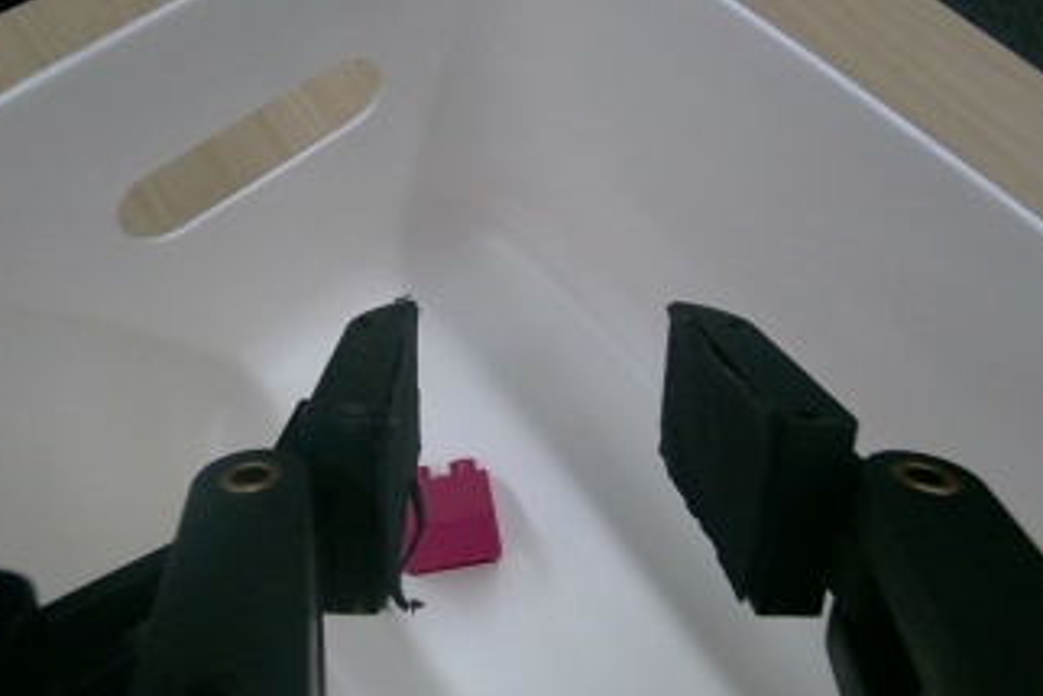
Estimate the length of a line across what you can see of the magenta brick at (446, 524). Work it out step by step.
Actual size ~ 3.2 cm
Edges: (438, 472), (454, 568)
Size in the image = sqrt((454 - 438)**2 + (568 - 472)**2) = 97 px
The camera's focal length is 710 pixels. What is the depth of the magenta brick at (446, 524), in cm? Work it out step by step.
Distance = focal length * actual size / size in the image = 710 * 3.2 / 97 = 23.4 cm
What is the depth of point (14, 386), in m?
0.16
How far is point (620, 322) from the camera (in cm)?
26.8
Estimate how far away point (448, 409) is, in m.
0.26
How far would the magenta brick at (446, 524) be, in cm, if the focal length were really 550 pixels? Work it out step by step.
Distance = focal length * actual size / size in the image = 550 * 3.2 / 97 = 18.1 cm
